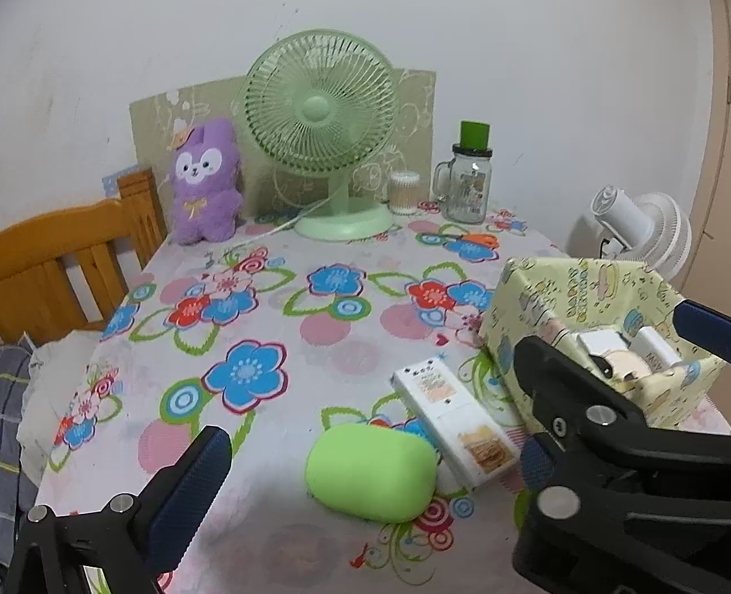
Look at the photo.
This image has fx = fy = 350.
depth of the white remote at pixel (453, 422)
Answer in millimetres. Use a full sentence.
The z-distance from the camera to the white remote at pixel (453, 422) is 239 mm.

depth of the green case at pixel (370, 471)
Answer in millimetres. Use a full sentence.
The z-distance from the camera to the green case at pixel (370, 471) is 220 mm.

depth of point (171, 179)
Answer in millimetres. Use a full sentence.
The z-distance from the camera to point (171, 179) is 543 mm.

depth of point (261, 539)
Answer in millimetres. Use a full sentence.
The z-distance from the camera to point (261, 539) is 181 mm.

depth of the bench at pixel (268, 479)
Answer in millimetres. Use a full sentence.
The z-distance from the camera to the bench at pixel (268, 479) is 221 mm.

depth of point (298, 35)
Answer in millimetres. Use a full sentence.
The z-distance from the camera to point (298, 35) is 353 mm.

